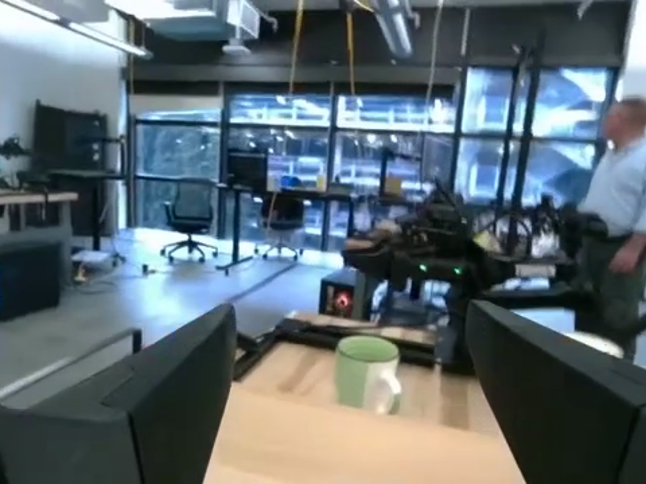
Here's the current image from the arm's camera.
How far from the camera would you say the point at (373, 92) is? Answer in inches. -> 175.7 in
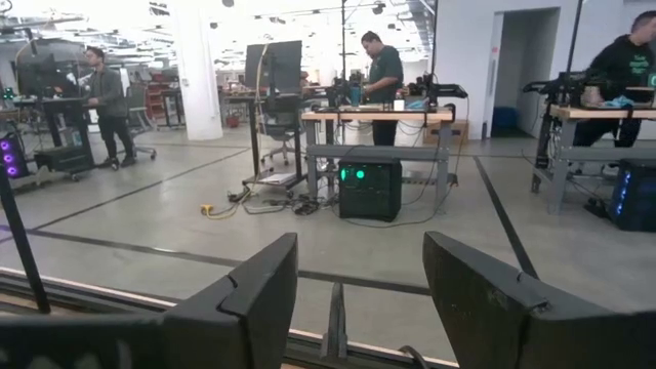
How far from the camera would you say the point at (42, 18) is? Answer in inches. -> 173.3 in
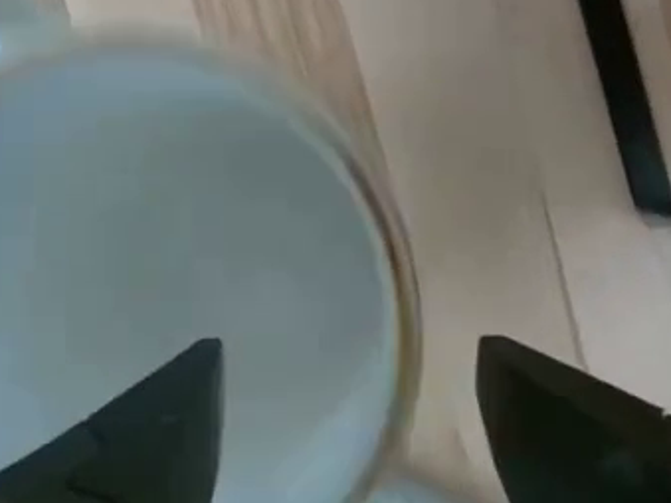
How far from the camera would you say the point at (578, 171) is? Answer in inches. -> 8.0 in
